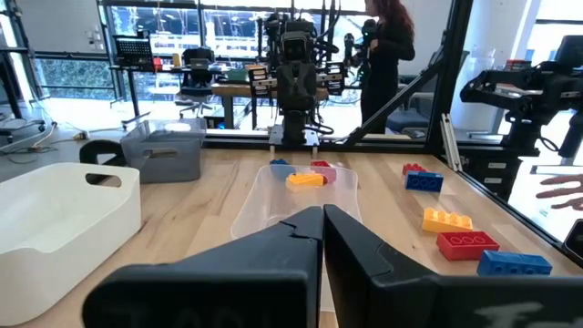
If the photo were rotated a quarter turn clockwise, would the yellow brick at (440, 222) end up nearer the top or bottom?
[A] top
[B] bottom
B
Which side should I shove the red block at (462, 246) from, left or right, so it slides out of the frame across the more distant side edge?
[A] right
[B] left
A
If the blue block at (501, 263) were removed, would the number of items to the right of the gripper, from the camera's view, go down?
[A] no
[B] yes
B
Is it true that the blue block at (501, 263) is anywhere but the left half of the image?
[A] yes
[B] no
A
